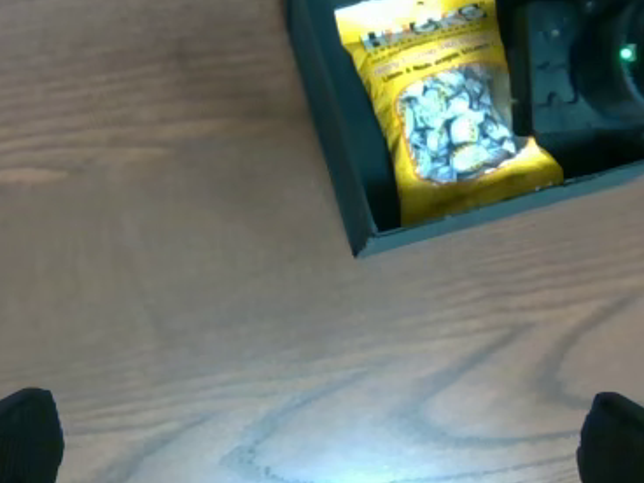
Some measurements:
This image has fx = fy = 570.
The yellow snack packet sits 0.344 m from the gripper's fingertips.
